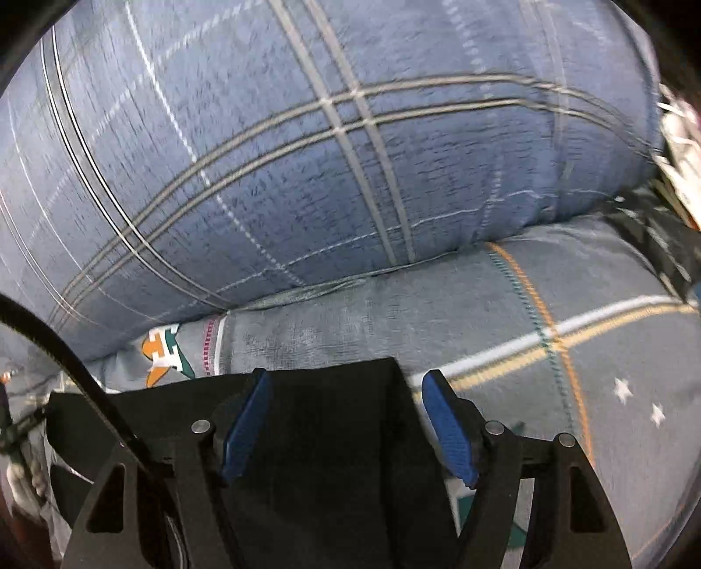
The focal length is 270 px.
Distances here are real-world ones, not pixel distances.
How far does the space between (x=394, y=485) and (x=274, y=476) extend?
6.4 cm

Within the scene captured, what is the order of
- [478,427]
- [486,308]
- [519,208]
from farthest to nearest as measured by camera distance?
1. [519,208]
2. [486,308]
3. [478,427]

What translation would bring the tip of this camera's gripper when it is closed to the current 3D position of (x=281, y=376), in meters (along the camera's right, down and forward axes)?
(-0.041, 0.010, 0.031)

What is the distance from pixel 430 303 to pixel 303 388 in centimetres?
9.3

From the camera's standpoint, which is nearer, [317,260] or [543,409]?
[543,409]

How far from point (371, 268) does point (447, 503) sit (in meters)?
0.166

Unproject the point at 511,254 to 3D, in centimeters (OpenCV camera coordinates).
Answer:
(11.8, -3.4, 16.5)

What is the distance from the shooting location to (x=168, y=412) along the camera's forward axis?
0.161 m

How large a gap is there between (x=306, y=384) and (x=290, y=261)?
8.7 centimetres

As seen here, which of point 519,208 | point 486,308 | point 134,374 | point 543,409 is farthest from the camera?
point 134,374

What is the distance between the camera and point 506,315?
0.141 metres

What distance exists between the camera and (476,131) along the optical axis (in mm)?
124

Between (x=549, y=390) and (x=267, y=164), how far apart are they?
19.8 cm

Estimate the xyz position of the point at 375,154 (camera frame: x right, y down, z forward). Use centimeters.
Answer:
(1.6, -8.2, 13.3)

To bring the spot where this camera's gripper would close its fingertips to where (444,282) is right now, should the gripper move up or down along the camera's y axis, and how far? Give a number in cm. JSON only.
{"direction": "up", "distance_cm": 4.9}

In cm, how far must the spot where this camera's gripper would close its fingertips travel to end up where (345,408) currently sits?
2.4

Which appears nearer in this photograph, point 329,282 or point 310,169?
point 310,169

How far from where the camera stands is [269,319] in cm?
19.4

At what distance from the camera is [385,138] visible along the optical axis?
126 mm

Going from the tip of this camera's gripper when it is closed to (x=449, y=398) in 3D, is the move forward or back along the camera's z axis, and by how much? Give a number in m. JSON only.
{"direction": "back", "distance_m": 0.040}

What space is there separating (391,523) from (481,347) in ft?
0.345

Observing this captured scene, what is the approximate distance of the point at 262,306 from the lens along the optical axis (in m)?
0.205

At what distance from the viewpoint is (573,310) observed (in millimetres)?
125

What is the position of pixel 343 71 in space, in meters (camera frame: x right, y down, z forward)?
(-0.001, -0.115, 0.098)

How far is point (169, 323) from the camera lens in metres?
0.226

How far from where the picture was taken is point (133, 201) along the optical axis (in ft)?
0.424

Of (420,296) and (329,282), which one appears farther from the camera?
(329,282)
